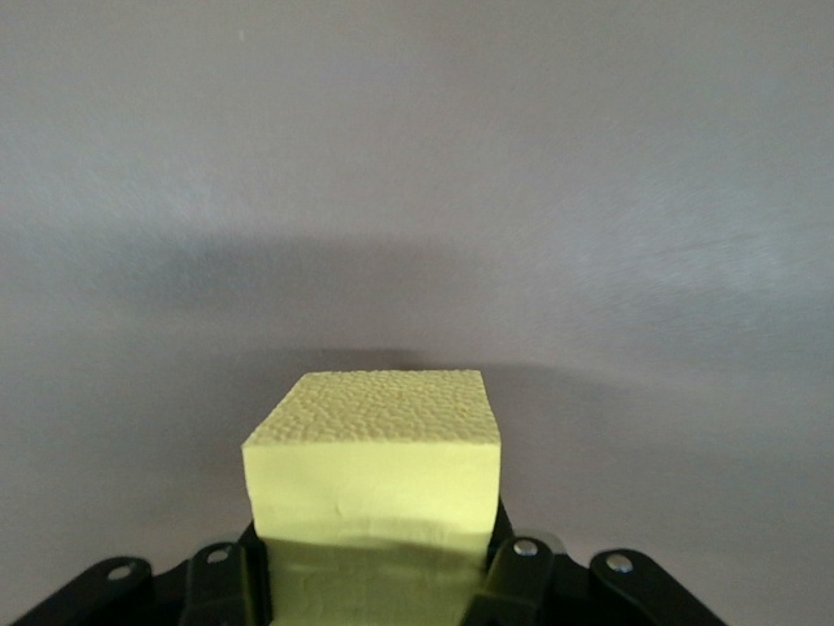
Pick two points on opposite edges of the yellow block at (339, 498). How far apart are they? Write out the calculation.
Real size ≈ 5.8 cm
Edge pixels: (250, 498), (497, 498)
Apparent size = 497 - 250 = 247 px
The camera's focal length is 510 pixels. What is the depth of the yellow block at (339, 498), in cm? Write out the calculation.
Depth = focal length · real size / apparent size = 510 · 5.8 / 247 = 12.0 cm
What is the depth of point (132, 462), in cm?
22.9
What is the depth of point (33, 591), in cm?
24.1
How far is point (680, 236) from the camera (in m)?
0.202
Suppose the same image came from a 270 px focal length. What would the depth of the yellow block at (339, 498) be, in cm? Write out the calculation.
Depth = focal length · real size / apparent size = 270 · 5.8 / 247 = 6.3 cm
